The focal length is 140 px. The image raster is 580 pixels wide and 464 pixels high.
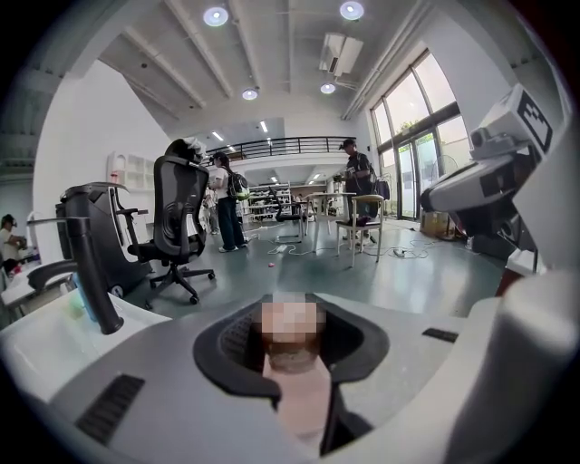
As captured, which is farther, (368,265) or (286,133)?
(286,133)

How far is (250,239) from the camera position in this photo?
2.776 metres

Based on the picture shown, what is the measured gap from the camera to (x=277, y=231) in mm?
3465

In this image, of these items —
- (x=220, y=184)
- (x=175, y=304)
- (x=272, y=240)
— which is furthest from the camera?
(x=272, y=240)

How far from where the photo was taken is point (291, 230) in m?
3.397

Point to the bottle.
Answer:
[301,391]

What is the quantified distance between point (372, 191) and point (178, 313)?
2.415 meters

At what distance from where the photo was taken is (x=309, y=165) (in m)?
5.534

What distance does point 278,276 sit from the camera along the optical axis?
124.4 centimetres

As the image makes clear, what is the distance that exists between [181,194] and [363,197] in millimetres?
1479

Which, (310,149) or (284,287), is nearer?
(284,287)

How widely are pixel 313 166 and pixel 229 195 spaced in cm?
481.9

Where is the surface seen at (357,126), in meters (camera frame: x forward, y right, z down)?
(4.797, 3.042, -4.542)

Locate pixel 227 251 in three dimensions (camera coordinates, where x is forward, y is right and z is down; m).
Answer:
(2.077, -0.972, 0.357)

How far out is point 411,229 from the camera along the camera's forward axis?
2456 mm

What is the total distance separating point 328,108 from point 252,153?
13.118ft

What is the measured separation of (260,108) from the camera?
15.234 ft

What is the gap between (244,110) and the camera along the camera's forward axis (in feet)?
15.161
